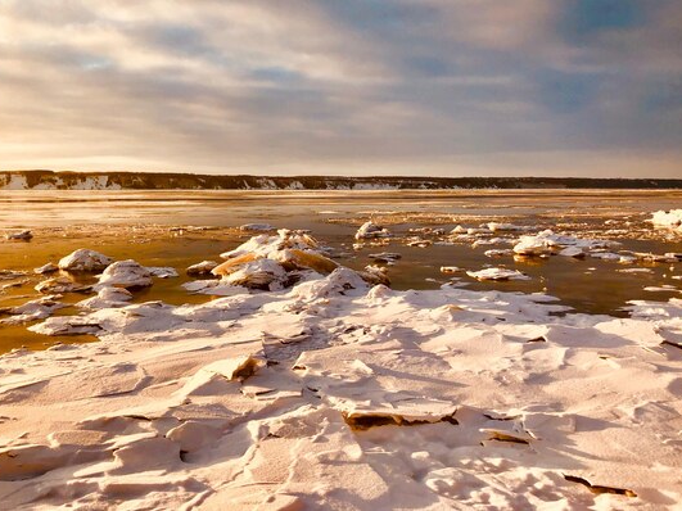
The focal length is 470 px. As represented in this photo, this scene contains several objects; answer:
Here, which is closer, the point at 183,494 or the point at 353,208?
the point at 183,494

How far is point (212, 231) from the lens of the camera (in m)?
19.4

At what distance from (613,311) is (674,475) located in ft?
15.2

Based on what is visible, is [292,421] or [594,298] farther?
[594,298]

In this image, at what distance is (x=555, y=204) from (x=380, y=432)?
47.2 metres

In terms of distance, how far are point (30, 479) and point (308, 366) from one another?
8.13 ft

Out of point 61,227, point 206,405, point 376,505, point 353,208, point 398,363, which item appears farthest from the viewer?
point 353,208

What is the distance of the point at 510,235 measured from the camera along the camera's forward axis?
18.1 metres

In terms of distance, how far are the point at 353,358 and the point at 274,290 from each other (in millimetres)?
3704

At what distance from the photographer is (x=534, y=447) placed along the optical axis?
3.32 metres

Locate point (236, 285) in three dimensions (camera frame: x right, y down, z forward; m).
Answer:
(-1.91, 0.55, 8.61)

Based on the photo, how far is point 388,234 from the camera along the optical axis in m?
18.6

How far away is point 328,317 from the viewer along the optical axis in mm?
6561

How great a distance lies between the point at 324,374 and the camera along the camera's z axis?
14.9ft

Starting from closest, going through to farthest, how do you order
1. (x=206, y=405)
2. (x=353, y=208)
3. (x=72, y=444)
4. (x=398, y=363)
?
(x=72, y=444) < (x=206, y=405) < (x=398, y=363) < (x=353, y=208)

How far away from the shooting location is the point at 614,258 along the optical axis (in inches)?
478

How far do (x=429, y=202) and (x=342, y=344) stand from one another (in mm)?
46006

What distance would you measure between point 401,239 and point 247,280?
9073 millimetres

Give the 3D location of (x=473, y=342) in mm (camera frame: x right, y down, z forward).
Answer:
(1477, 972, 5388)

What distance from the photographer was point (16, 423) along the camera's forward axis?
3.41 m

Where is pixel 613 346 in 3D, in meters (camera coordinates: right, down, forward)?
(2.89, 0.97, 5.19)

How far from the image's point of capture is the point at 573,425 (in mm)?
3616

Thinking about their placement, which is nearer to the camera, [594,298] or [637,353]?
[637,353]
